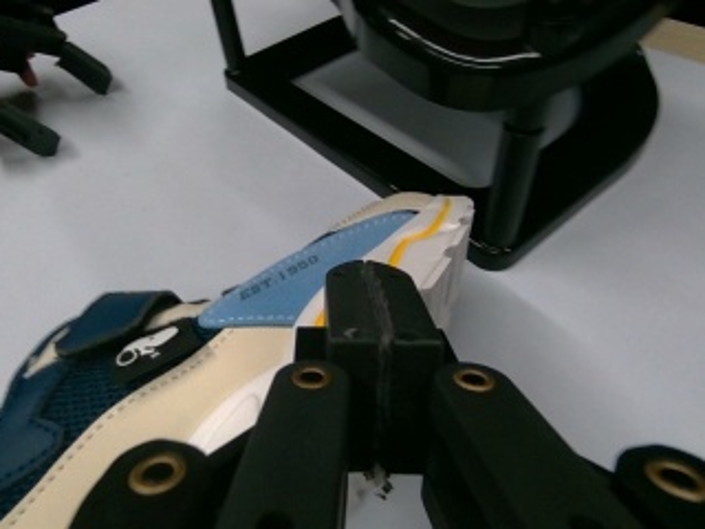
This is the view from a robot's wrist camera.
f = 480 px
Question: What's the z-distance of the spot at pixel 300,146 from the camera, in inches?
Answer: approx. 12.4 inches

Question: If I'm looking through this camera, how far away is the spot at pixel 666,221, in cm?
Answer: approx. 25.4 centimeters

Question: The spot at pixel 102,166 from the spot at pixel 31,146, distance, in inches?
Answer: approx. 1.9 inches

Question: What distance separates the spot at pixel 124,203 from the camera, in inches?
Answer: approx. 11.5 inches

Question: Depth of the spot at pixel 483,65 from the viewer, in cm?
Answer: approx. 16.6 centimeters

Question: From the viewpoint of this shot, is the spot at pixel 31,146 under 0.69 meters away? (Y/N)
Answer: Y

